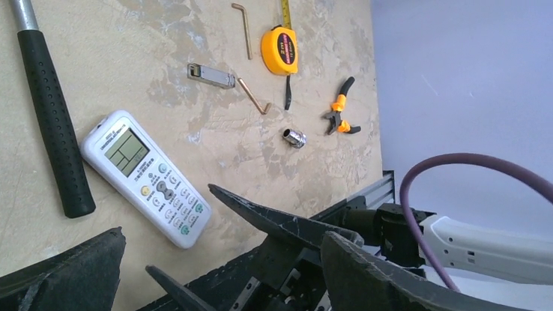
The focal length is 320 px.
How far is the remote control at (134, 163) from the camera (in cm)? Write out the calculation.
True size ≈ 13.0 cm
Endpoints: (96, 125), (202, 231)
Apparent size = √((202 - 96)² + (231 - 125)²) = 150 px
Distance from the camera = focal length · true size / apparent size = 320 · 13.0 / 150 = 27.7 cm
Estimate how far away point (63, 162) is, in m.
0.22
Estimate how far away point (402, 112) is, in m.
0.74
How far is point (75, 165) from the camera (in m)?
0.23
